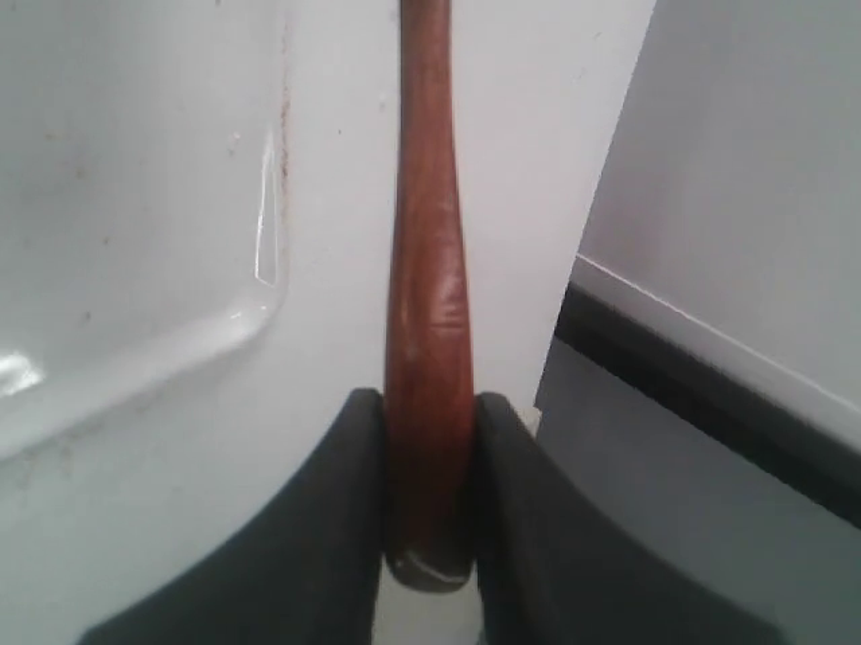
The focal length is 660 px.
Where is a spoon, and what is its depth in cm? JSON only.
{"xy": [428, 242], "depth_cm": 10.9}
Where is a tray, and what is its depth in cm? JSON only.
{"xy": [136, 202], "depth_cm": 25.1}
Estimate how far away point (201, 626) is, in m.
0.058
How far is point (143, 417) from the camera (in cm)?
29.9
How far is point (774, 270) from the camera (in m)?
0.721
